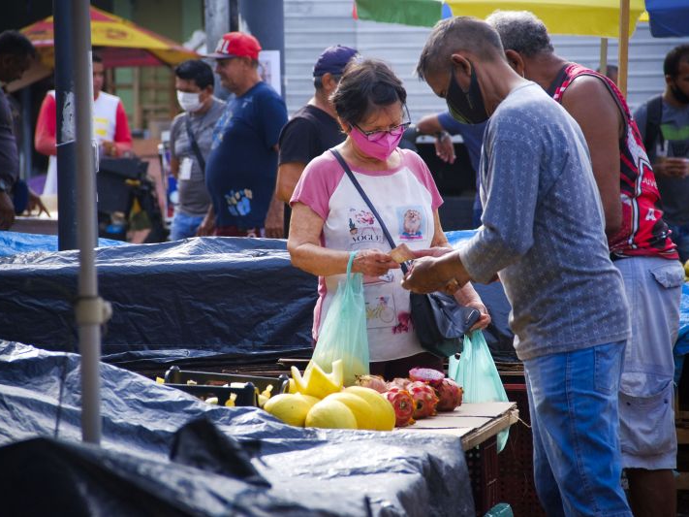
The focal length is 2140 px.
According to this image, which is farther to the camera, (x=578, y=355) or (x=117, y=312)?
(x=117, y=312)

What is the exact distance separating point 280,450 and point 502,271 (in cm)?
119

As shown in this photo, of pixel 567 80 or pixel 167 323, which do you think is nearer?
pixel 567 80

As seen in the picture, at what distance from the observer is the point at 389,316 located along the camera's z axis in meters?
7.45

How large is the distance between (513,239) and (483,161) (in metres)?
0.50

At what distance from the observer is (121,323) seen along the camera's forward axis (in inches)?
396

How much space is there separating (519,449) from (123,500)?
511 cm

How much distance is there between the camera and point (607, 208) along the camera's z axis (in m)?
6.94

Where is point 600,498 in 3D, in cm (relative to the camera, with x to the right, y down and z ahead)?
(69, 64, 578)

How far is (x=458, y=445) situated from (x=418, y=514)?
707 mm

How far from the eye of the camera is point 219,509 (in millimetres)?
3509

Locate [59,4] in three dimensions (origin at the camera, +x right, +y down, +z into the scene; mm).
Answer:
(-1456, -1298, 10948)

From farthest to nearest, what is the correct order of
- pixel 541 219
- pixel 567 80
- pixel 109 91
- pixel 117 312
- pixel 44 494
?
pixel 109 91 → pixel 117 312 → pixel 567 80 → pixel 541 219 → pixel 44 494

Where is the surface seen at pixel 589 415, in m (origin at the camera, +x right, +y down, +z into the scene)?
(0.66, 0.42, 5.77)

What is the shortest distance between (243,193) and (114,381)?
7.67 m

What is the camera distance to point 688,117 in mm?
14660

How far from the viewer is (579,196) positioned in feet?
18.7

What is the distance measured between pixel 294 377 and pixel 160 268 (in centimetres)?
332

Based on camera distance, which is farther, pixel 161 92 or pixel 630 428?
pixel 161 92

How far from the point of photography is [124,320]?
10061mm

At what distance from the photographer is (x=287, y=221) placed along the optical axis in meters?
12.8

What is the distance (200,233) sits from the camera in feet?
48.2

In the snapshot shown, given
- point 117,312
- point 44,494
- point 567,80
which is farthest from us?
point 117,312
